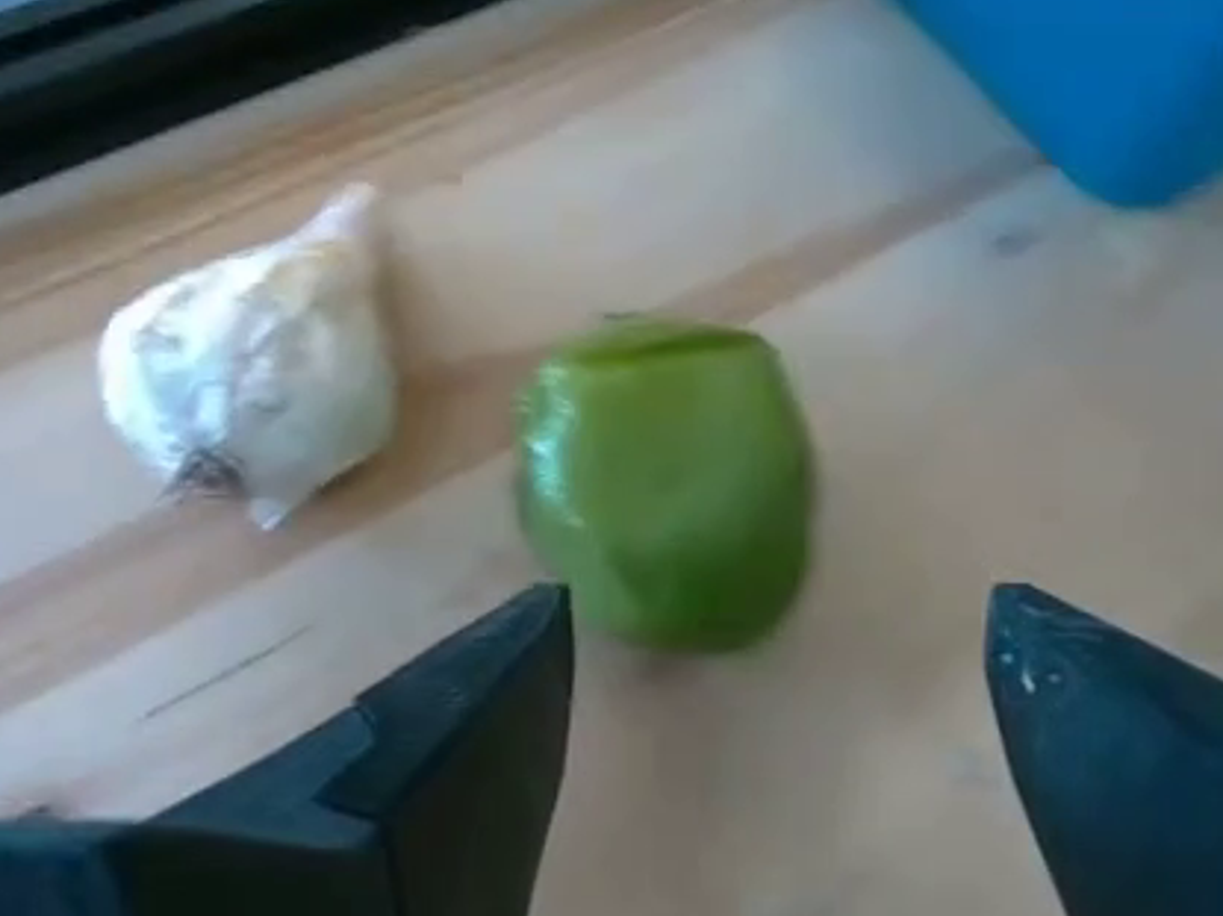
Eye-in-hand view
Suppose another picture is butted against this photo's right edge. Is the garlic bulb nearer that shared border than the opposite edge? no
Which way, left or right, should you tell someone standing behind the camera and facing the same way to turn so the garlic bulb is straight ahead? left
